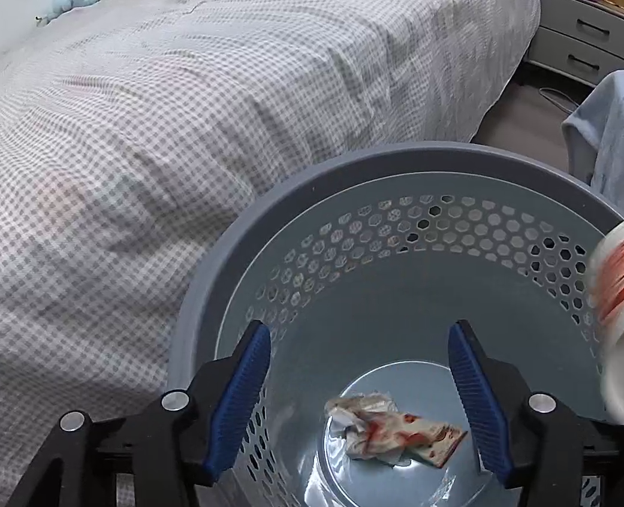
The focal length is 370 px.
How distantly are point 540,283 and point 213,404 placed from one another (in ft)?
0.798

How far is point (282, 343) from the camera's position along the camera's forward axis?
0.238 m

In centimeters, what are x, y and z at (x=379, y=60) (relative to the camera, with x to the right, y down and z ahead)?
(6.4, -19.6, 33.4)

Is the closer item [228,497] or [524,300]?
[228,497]

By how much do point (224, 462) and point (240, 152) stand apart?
0.214 meters

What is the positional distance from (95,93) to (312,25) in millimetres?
199

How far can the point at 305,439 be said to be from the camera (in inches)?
9.23

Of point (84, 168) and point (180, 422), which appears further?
point (84, 168)

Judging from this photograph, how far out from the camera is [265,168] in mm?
269

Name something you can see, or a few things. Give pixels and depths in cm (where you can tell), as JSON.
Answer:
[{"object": "grey perforated bin", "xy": [405, 178], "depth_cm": 22.4}, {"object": "crumpled wrapper", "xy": [393, 430]}]

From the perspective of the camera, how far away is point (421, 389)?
265mm

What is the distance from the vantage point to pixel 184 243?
238mm

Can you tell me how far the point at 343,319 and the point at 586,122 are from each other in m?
0.547

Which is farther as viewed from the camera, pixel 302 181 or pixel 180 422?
pixel 302 181

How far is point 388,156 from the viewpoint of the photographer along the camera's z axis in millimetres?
212

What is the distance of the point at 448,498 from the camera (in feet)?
0.676

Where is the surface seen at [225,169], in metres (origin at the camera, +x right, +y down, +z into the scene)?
(-0.059, -0.056, 0.240)

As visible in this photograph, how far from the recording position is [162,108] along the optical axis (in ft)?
0.712
